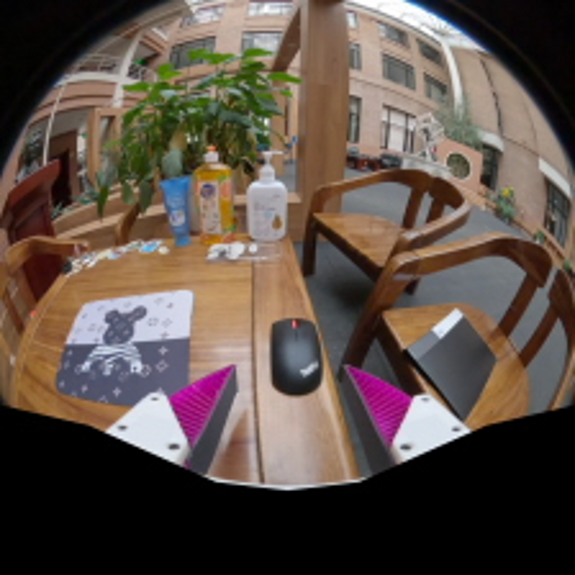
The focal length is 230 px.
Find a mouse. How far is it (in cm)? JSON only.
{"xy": [296, 350], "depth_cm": 23.4}
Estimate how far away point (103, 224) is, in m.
1.319
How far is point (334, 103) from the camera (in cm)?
109.6
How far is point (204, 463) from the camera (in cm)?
7.4
